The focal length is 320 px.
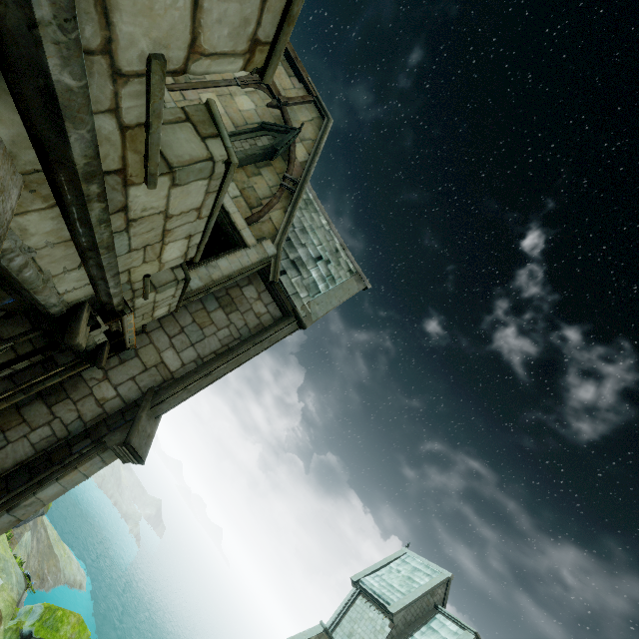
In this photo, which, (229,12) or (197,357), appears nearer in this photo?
(229,12)

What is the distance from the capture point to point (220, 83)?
35.9 ft

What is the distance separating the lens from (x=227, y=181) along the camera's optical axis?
3322 millimetres

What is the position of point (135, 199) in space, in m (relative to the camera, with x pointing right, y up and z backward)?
(-1.63, 1.06, -2.82)

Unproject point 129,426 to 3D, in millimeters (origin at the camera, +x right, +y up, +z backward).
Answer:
(-4432, -2501, -7445)

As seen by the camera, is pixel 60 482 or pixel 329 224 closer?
pixel 60 482

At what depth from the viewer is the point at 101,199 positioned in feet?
7.63

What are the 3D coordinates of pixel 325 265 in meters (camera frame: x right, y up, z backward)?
(0.27, 2.23, -13.08)

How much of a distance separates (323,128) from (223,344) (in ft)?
31.1

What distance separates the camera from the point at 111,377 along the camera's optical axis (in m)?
7.89

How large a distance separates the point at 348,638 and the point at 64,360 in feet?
95.6

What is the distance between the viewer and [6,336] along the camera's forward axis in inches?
155

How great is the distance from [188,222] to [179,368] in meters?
5.88

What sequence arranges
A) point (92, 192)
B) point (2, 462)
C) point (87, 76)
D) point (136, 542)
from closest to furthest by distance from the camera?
point (87, 76) → point (92, 192) → point (2, 462) → point (136, 542)

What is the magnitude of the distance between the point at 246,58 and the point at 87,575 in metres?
67.6

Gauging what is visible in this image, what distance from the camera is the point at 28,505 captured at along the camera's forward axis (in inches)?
256

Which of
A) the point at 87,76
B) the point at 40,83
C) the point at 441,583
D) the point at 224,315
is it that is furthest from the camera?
the point at 441,583

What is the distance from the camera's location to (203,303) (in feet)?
30.7

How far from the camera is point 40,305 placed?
3842 mm

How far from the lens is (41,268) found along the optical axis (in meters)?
3.03

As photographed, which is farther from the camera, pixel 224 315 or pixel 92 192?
pixel 224 315

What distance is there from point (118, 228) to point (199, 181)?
906mm

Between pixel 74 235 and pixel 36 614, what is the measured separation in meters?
24.0
